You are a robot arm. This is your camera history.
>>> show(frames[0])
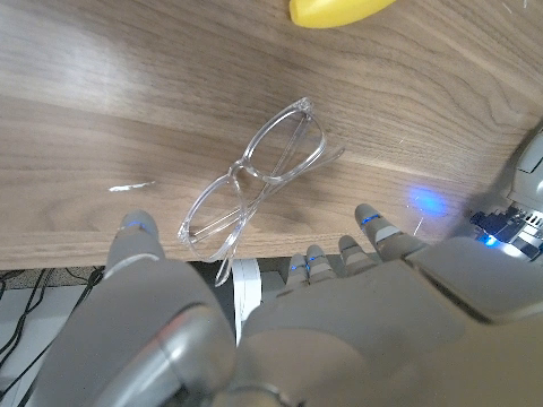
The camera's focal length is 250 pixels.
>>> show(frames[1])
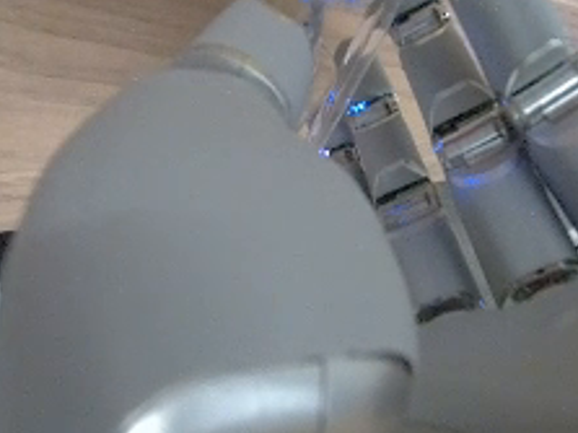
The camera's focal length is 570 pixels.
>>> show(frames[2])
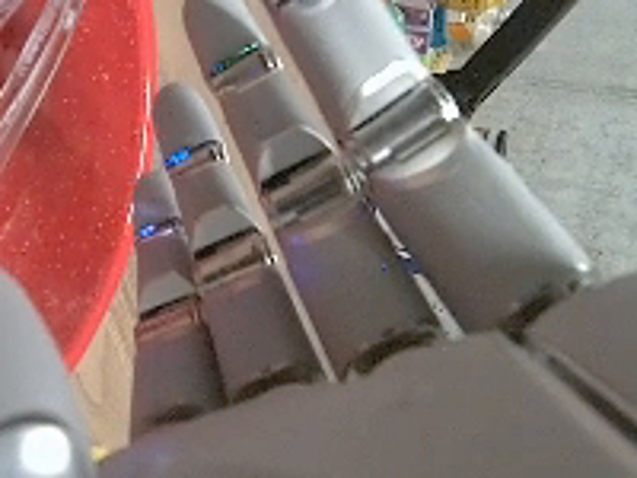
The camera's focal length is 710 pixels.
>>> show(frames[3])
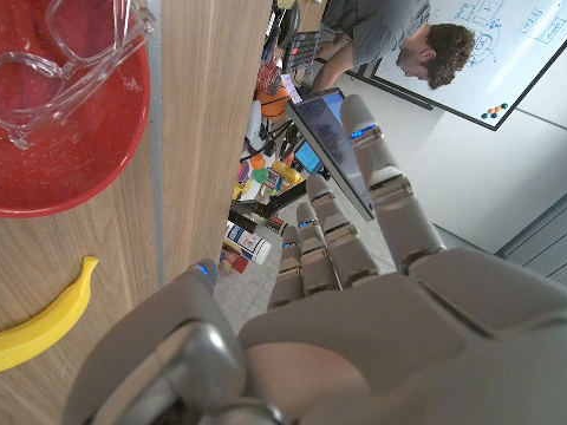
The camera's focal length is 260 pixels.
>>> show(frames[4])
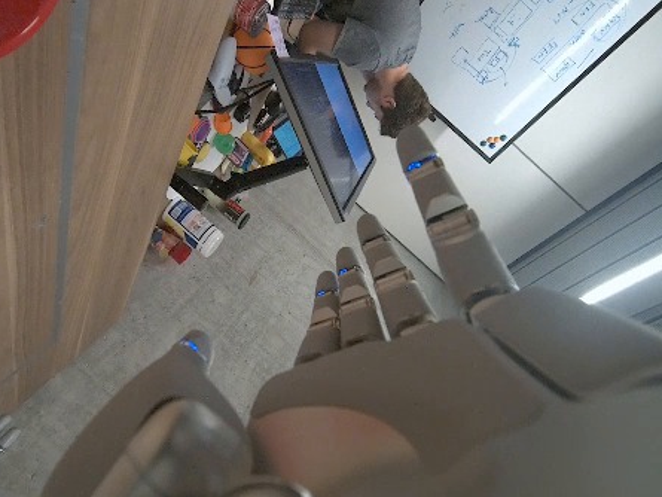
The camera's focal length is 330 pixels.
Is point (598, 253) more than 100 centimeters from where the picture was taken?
Yes
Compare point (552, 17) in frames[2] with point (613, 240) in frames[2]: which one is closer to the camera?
point (552, 17) in frames[2]
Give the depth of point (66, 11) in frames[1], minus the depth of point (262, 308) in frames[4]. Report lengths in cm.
-127
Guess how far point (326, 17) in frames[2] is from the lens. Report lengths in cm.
11
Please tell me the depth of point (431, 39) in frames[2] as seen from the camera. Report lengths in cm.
135
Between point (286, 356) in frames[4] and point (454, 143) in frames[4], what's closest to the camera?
point (286, 356) in frames[4]
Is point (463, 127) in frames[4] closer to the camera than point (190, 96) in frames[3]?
No
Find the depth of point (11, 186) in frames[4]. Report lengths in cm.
33
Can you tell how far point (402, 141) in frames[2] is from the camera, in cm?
11
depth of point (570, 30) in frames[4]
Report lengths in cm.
162
